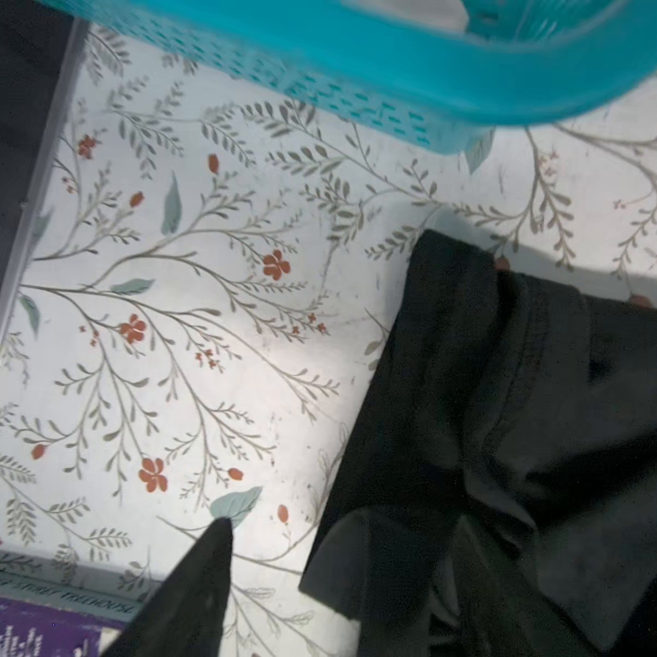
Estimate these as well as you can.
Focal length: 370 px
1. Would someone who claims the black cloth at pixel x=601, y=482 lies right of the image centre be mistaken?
No.
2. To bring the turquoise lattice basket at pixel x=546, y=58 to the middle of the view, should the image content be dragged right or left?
Left.
